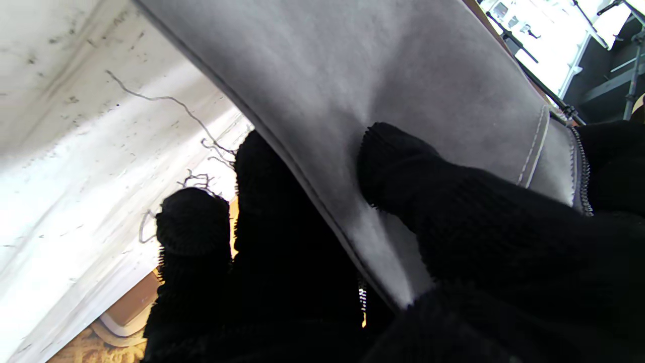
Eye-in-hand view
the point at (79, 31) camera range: 106 mm
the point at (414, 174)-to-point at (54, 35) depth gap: 21 mm
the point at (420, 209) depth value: 72 mm
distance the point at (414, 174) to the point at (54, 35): 138 mm
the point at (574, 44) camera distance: 3646 mm
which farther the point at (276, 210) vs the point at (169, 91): the point at (169, 91)
